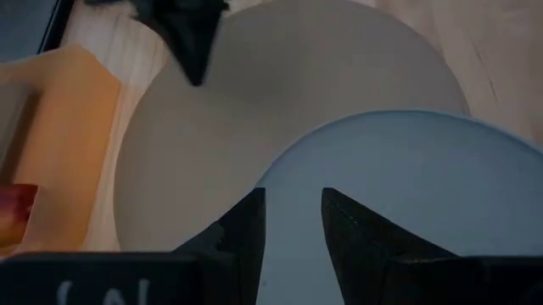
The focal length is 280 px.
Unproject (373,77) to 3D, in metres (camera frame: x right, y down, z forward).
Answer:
(0.097, -0.075, 0.266)

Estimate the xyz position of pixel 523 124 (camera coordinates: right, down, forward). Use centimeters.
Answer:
(19.6, -2.4, 21.3)

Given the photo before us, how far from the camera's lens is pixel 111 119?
368 millimetres

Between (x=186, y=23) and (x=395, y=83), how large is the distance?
196 millimetres

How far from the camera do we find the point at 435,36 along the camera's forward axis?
25.9 cm

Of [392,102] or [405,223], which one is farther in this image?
[392,102]

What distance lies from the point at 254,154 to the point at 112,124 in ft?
0.727

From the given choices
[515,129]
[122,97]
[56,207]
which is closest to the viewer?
[515,129]

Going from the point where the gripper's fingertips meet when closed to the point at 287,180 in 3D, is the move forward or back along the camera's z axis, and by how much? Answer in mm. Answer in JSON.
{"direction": "forward", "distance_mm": 144}

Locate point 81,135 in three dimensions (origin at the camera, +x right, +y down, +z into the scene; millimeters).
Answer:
(-228, -23, 324)

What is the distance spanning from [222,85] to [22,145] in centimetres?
34.0

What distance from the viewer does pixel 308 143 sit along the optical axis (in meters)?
0.254

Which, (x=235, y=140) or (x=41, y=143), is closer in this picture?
(x=235, y=140)

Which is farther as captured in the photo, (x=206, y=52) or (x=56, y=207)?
(x=56, y=207)

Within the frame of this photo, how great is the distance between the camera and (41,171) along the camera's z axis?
385mm

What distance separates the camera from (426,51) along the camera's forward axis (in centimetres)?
25.7

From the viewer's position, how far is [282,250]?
0.237m

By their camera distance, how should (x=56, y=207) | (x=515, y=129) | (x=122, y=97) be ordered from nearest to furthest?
(x=515, y=129) < (x=56, y=207) < (x=122, y=97)

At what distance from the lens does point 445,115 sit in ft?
0.727

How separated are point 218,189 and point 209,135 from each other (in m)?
0.063

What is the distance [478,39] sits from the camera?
0.245 meters

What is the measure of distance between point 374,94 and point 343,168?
0.079 metres

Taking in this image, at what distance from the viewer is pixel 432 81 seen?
246mm

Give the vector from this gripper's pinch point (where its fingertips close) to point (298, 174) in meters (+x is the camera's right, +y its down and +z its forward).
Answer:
(0.013, -0.001, 0.143)

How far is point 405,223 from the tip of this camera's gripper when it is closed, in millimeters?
144

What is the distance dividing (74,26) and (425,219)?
2.017 feet

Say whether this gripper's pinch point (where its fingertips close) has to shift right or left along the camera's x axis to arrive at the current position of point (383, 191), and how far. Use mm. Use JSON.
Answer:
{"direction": "right", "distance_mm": 81}
